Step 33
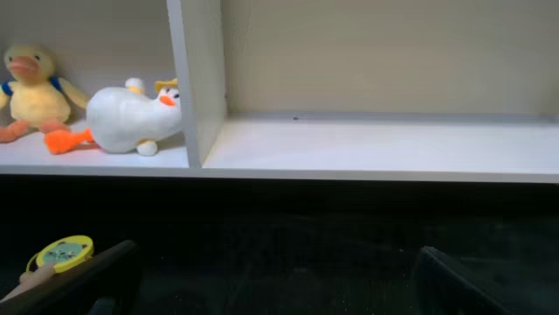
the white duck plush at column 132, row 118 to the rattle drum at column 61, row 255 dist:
0.16 m
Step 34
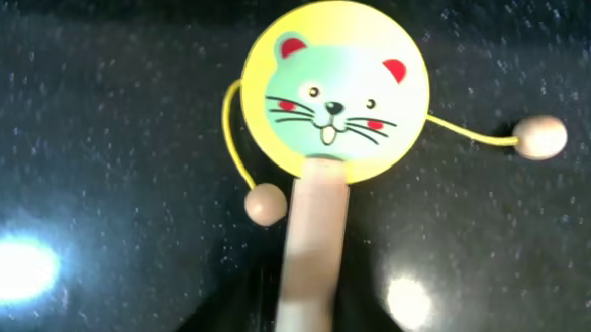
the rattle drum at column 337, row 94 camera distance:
0.08 m
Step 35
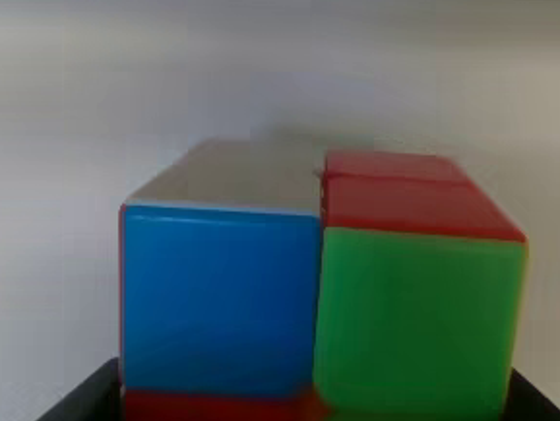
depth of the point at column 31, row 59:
0.18 m
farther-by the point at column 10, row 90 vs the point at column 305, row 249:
0.10 m
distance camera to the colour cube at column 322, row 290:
0.07 m
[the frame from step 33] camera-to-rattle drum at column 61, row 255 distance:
0.29 m
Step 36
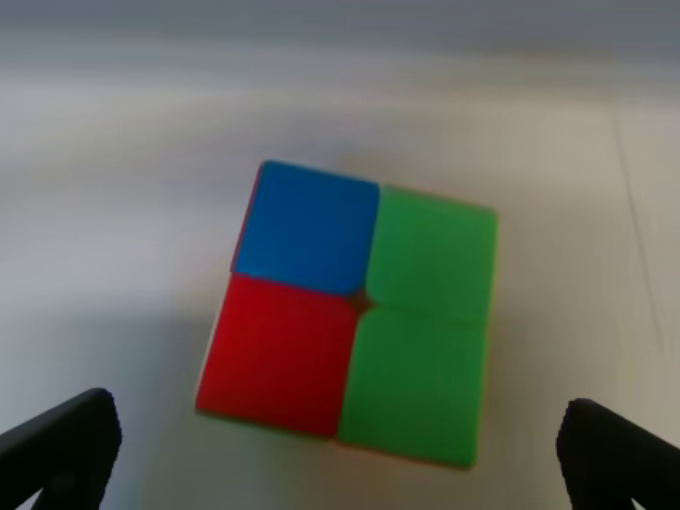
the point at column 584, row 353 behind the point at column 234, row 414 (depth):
0.06 m
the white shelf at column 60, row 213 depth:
0.14 m
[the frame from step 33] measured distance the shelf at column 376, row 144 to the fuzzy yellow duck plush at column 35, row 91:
0.44 m
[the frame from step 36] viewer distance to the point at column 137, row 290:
0.14 m
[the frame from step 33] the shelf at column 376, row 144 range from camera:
0.37 m
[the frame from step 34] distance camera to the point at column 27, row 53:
0.10 m
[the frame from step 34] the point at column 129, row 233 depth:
0.10 m
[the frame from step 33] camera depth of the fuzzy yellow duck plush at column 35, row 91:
0.36 m
